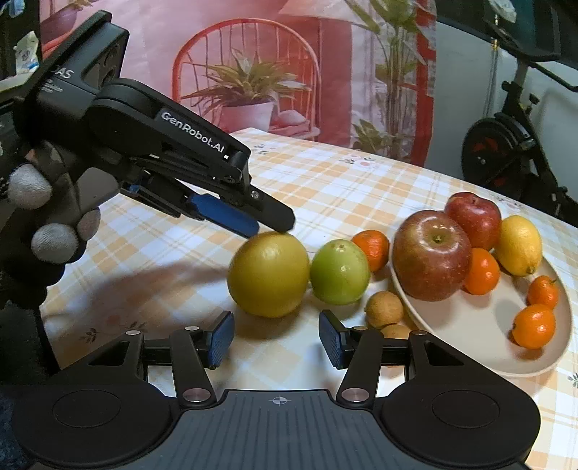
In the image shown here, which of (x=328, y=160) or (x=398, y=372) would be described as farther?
(x=328, y=160)

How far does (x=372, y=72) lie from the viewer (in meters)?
0.67

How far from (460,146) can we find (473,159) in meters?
0.17

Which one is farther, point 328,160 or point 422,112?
point 422,112

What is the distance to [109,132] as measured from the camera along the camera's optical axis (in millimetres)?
103

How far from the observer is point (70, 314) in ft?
0.65

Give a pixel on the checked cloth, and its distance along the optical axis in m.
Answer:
(163,264), 0.248 m

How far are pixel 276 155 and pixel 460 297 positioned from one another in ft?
1.25

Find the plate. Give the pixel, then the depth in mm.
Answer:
(470, 325), 164 mm

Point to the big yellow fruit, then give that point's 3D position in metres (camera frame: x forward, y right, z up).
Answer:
(268, 274), at (0.165, -0.005, -0.013)

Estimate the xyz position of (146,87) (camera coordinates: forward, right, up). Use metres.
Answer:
(0.093, -0.059, 0.074)

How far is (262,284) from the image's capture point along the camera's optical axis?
16.5 centimetres

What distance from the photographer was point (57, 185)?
106mm

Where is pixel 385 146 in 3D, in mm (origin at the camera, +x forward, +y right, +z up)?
(840, 381, 377)

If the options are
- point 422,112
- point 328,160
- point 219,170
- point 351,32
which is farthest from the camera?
point 422,112

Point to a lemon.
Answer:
[517, 244]

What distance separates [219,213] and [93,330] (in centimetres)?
15.1

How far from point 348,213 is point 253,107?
1.669 ft

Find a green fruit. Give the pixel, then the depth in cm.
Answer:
[339, 272], 18.0 cm

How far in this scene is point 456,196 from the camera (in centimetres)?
21.1

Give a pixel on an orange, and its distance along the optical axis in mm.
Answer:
(371, 250), 208 mm

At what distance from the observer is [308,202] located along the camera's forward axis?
32.3 cm

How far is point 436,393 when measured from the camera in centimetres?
5.2
